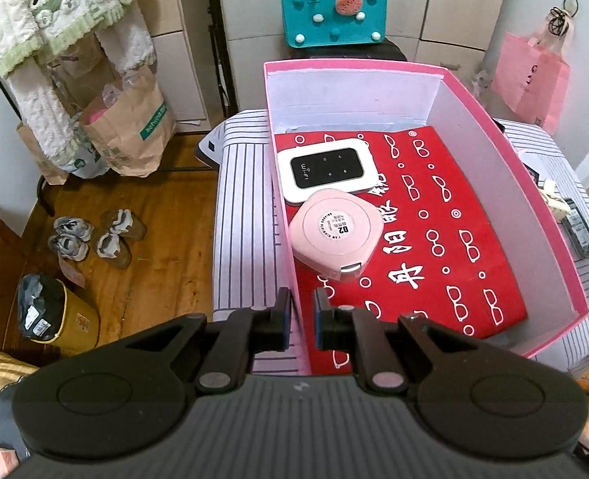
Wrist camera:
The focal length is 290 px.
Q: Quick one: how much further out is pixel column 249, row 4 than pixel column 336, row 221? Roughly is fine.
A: Pixel column 249, row 4 sits 467 mm further back.
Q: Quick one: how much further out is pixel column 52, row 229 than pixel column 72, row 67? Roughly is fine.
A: Pixel column 52, row 229 sits 264 mm further back.
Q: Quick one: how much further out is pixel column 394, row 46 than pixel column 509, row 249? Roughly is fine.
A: Pixel column 394, row 46 sits 543 mm further back.
